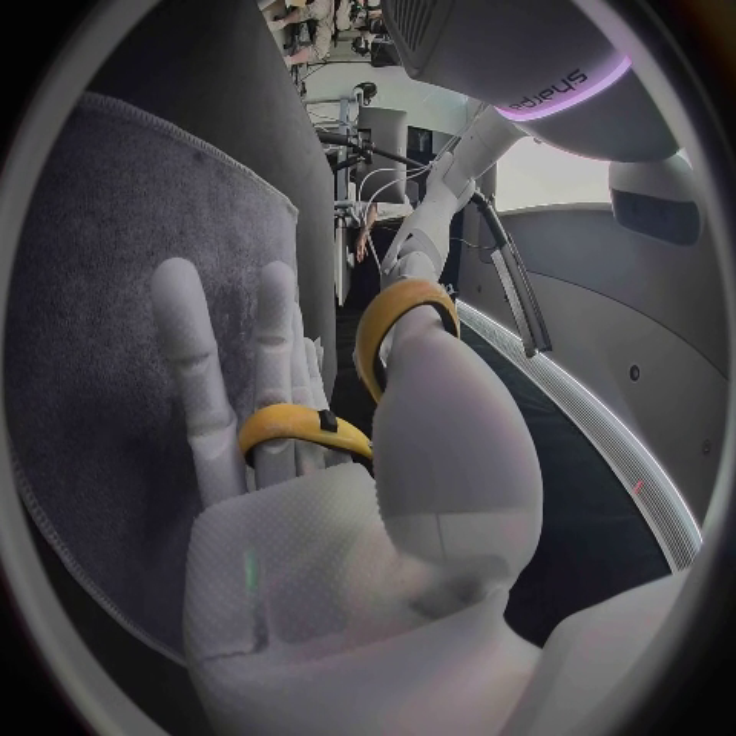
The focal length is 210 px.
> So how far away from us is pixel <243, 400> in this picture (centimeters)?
approximately 15.9 centimeters
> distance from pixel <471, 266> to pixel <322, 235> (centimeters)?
approximately 236.9 centimeters
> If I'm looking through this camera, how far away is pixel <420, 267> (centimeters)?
approximately 30.9 centimeters
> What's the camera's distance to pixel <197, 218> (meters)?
approximately 0.092 meters
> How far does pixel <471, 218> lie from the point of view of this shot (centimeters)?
approximately 211.0 centimeters
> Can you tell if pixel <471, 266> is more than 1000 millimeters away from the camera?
yes
